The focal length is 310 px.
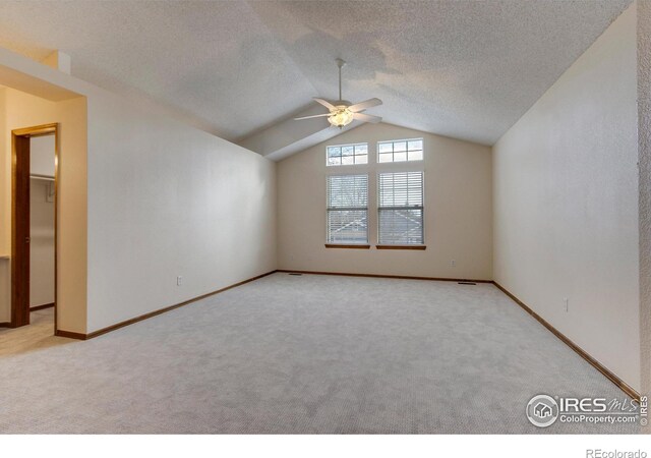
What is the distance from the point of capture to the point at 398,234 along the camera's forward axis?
6.43 metres

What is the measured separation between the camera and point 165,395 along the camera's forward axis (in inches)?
79.5

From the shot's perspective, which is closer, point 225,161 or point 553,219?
point 553,219

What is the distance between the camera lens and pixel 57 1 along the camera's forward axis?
2.62m

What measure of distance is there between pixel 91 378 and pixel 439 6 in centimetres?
380

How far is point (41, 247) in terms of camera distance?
4.27 metres

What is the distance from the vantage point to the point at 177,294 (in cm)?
430

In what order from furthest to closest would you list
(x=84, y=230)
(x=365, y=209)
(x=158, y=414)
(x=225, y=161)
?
(x=365, y=209), (x=225, y=161), (x=84, y=230), (x=158, y=414)

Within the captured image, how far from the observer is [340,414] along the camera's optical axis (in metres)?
1.80

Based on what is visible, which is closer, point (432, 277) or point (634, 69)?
point (634, 69)

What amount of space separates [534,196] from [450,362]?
238 cm

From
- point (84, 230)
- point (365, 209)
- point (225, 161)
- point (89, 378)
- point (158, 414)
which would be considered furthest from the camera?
point (365, 209)

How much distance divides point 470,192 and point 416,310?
10.1 feet

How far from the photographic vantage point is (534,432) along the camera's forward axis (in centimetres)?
164

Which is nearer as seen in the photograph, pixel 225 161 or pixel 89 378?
pixel 89 378

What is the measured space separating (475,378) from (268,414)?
1.47 metres

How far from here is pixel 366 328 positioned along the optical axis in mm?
3348

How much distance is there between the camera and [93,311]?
314 cm

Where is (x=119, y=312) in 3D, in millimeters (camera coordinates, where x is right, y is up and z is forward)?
(-2261, -921, 3436)

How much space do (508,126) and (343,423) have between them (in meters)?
4.69

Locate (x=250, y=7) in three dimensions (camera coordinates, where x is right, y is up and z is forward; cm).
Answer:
(-79, 233, 329)

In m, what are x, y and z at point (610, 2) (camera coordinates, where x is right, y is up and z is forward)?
(1.82, 1.44, 1.99)

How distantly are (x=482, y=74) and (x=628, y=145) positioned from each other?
1.67m
